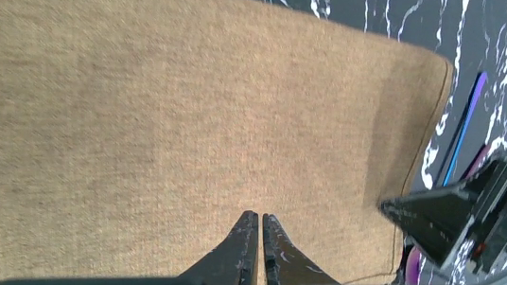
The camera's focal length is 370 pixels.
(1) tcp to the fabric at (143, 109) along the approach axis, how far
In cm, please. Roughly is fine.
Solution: 8cm
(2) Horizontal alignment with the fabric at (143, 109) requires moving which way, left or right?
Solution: left
